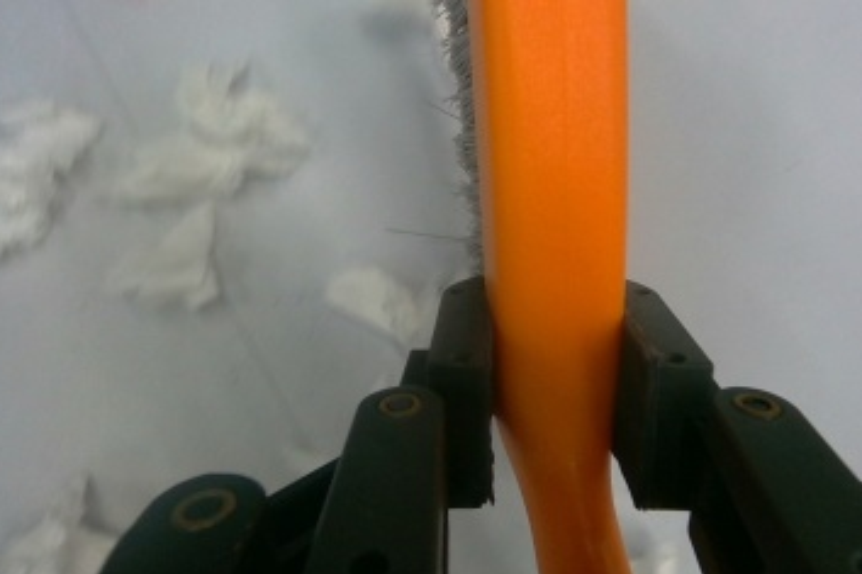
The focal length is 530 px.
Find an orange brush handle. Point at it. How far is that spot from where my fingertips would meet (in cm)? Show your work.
Where the fingertips would meet: pixel (540, 322), depth: about 11.2 cm
Orange brush handle: pixel (546, 44), depth: about 7.5 cm
Ahead = object depth - fingertip depth = 7.5 - 11.2 = -3.7 cm
Right of the fingertips: about -0.2 cm
Down from the fingertips: about -4.2 cm
Distance = sqrt(ahead^2 + right^2 + down^2) = sqrt((-3.7)^2 + (-0.2)^2 + (-4.2)^2) = 5.6 cm
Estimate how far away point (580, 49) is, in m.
0.076
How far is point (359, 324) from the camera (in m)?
0.178
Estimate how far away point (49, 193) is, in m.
0.178
